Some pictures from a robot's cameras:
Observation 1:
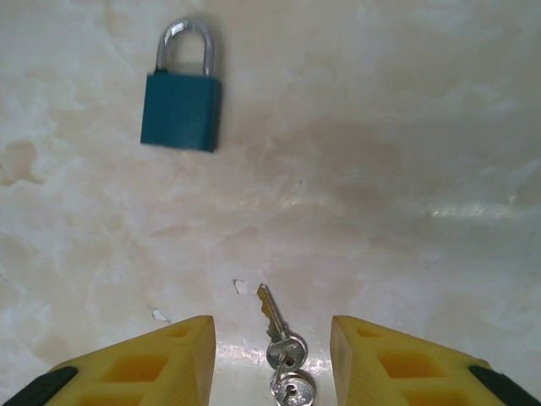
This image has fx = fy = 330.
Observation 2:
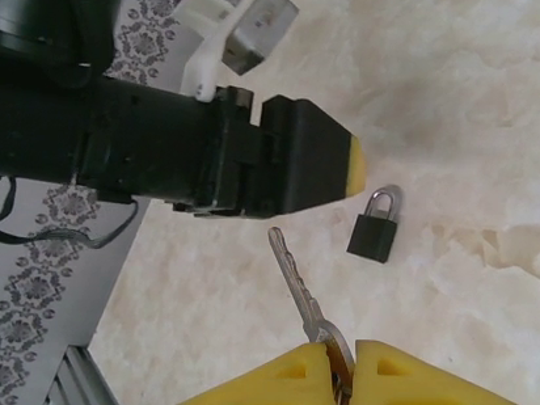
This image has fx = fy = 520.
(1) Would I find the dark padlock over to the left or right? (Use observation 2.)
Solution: Right
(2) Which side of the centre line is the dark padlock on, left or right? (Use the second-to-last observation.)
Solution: Left
